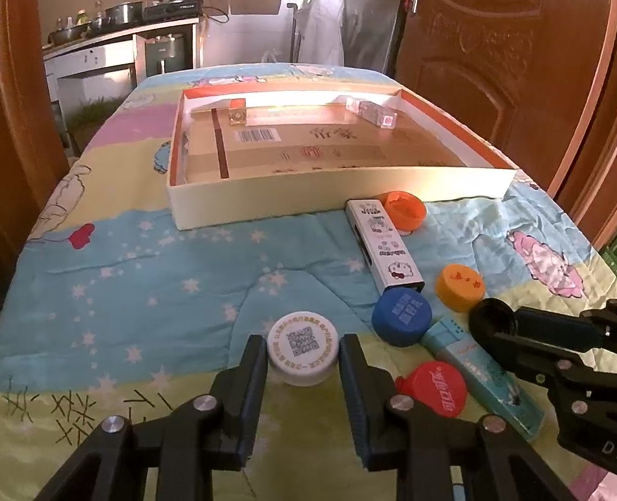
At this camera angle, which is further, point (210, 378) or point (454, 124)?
point (454, 124)

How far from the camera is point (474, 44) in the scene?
0.629 metres

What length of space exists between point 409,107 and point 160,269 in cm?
37.6

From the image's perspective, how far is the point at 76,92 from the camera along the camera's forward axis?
4.211 ft

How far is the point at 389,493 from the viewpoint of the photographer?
9.3 centimetres

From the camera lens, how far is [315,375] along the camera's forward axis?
0.110 meters

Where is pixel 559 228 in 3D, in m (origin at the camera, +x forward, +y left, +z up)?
(0.248, -0.266, 0.027)

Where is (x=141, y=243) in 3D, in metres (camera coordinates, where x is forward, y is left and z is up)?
(0.173, 0.104, 0.005)

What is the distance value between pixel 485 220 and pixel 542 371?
15.8 cm

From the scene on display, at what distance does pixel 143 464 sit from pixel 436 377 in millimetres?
118

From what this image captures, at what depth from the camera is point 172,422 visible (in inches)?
2.62

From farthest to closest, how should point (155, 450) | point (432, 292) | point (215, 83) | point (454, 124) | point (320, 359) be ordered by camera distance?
point (215, 83)
point (454, 124)
point (432, 292)
point (320, 359)
point (155, 450)

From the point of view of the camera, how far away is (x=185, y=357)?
0.417 feet

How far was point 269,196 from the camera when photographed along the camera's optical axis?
190 mm

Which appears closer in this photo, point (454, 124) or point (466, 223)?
point (466, 223)

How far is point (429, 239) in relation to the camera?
20.4cm

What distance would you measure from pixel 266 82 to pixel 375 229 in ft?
0.858
